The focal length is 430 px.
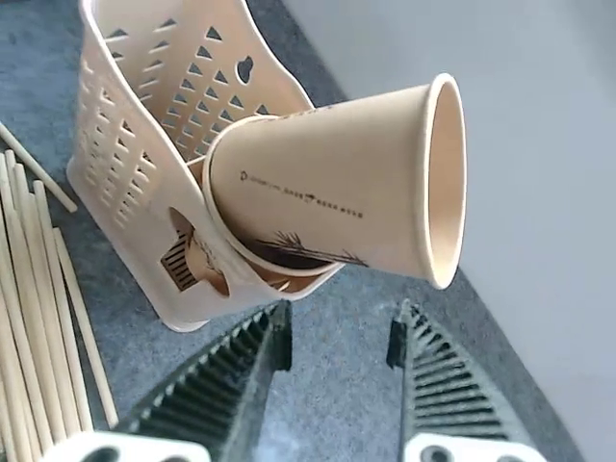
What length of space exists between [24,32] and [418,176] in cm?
32.1

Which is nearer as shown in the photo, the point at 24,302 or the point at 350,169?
the point at 350,169

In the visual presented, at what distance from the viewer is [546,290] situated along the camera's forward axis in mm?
427

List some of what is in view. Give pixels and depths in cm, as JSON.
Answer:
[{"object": "paper cup", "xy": [322, 183], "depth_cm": 13.7}, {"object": "cream perforated basket", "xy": [136, 115], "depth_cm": 17.1}]

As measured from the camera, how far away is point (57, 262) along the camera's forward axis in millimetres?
267

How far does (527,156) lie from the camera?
0.374m

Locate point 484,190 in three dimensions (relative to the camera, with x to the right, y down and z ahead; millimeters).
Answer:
(158, -40, 415)

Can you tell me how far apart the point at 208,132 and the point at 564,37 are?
26.3cm

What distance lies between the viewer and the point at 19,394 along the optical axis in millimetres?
236

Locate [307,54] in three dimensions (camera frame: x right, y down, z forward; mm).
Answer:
(-12, -183, 449)

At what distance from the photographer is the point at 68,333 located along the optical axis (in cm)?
26.0

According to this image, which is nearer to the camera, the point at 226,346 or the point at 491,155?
the point at 226,346

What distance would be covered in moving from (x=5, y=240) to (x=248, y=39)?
0.607ft

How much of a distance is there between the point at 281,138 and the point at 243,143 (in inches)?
0.75

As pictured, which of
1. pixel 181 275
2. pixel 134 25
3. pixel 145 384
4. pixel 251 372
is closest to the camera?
pixel 251 372

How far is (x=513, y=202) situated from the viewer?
0.403 m

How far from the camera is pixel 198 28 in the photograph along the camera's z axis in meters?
0.226

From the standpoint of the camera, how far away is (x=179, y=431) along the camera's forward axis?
0.078 m
